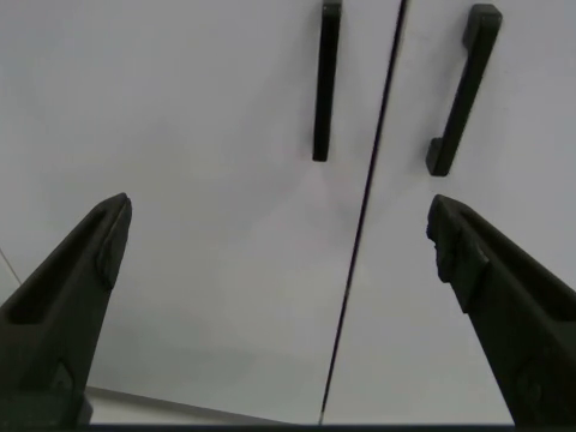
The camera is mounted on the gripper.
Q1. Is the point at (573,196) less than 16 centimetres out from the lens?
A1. nope

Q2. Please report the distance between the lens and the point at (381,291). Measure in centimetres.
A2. Estimated at 36.4 centimetres.

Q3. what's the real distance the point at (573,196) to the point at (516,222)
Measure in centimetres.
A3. Best guess: 3.8 centimetres.

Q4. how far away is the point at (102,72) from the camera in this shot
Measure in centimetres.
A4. 27.6 centimetres.

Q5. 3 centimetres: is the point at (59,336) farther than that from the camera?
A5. yep

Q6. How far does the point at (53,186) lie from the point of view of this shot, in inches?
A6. 14.0 inches or so.

